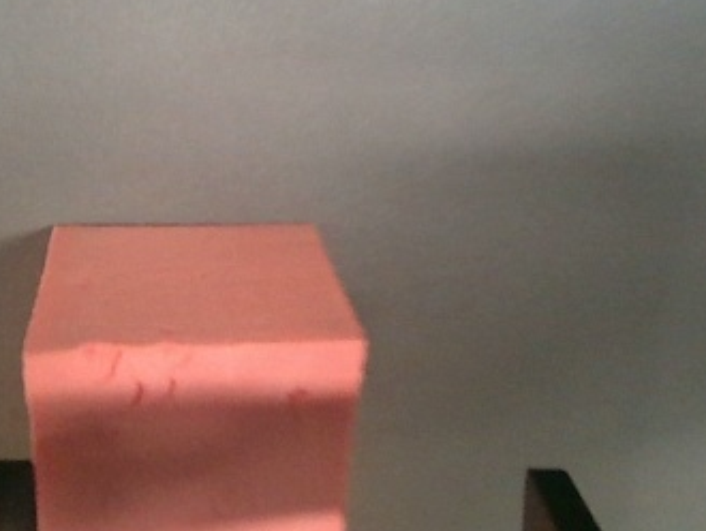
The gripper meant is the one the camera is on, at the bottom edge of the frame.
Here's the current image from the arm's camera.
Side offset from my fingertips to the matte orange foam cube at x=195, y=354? left by 0.5 in
